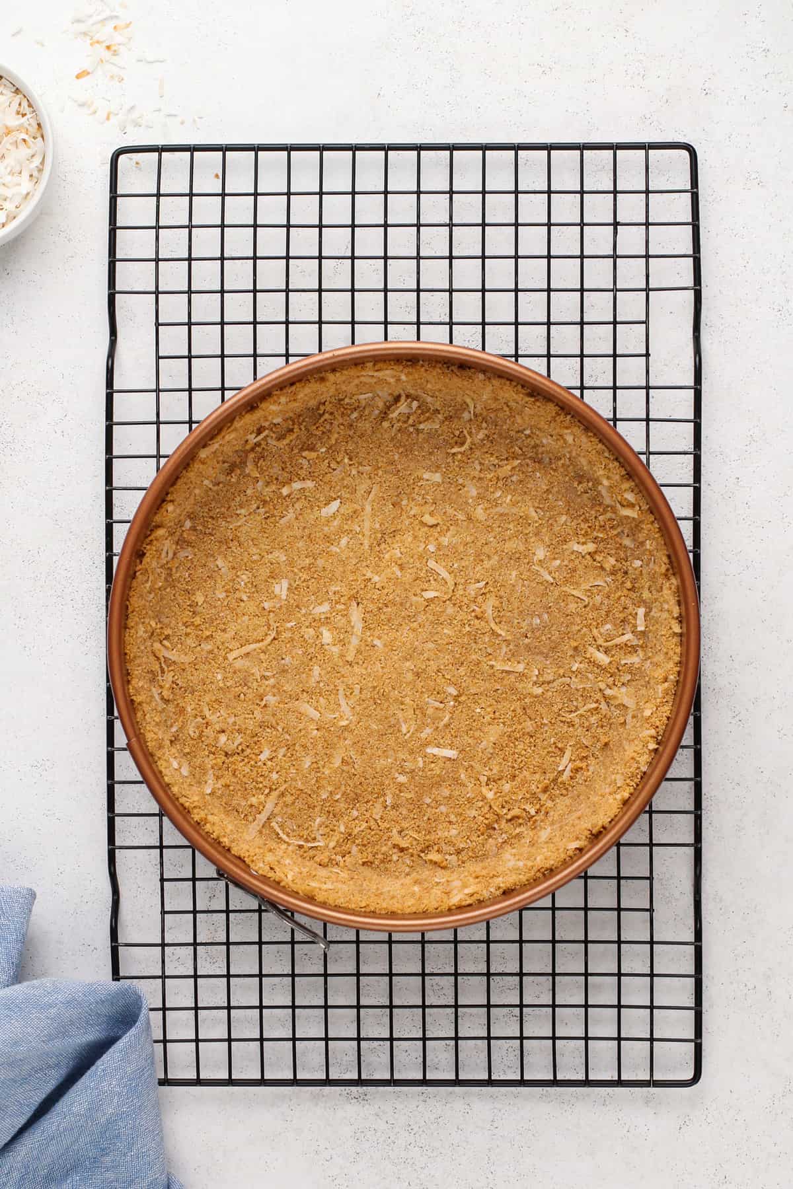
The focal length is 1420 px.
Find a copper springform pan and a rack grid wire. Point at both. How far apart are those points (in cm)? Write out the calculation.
Copper springform pan: pixel (530, 386), depth ≈ 55.3 cm
Rack grid wire: pixel (477, 287), depth ≈ 63.4 cm
Gap in the image plane ≈ 5.8 cm
Depth gap = 63.4 - 55.3 = 8.1 cm
Total distance = √(gap in the image plane² + depth gap²) = √(5.8² + 8.1²) = 10.0 cm
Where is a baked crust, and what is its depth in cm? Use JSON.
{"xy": [401, 639], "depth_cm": 58.9}
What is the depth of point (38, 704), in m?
0.639
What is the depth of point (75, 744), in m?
0.640
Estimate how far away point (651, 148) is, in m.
0.612
